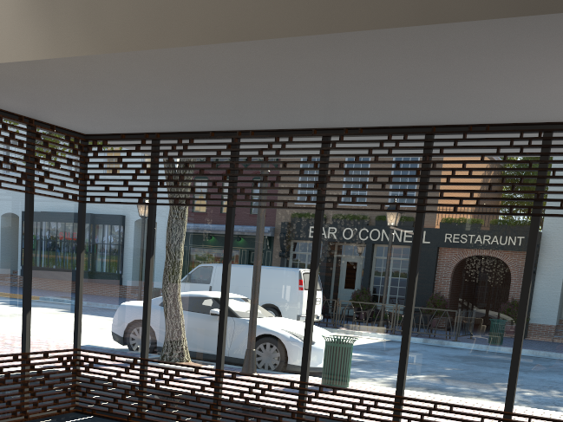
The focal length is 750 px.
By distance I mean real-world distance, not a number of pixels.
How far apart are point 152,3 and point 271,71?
805mm

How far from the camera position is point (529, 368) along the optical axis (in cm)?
572

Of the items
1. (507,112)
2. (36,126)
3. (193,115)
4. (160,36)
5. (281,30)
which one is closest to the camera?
(281,30)

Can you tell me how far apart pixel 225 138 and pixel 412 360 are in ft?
8.45

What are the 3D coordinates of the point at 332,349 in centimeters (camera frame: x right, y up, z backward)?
(45, -117, -642)

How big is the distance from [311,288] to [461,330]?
4.32 ft

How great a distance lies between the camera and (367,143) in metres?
6.48

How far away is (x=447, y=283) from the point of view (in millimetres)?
6075

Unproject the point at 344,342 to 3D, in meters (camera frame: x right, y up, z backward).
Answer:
(0.55, -1.10, -6.38)

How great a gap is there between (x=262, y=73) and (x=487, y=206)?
2081mm

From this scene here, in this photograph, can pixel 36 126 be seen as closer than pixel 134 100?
No

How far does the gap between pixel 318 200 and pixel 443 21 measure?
283 centimetres

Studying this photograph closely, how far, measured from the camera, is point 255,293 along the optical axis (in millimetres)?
6793

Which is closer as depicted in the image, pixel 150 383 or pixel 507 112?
pixel 507 112

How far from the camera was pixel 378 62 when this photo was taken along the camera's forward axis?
4.63m

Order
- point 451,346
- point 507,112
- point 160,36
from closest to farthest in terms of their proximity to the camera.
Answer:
point 160,36 < point 507,112 < point 451,346

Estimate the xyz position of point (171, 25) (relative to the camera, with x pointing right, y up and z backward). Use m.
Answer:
(-0.63, 1.01, -4.60)

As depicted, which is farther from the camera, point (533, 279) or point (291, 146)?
point (291, 146)

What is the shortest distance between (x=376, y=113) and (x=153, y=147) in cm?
241

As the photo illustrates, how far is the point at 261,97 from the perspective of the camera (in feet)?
18.6

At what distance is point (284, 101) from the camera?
5.74m

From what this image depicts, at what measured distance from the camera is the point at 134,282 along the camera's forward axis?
24.2 feet

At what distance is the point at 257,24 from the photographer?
4360mm
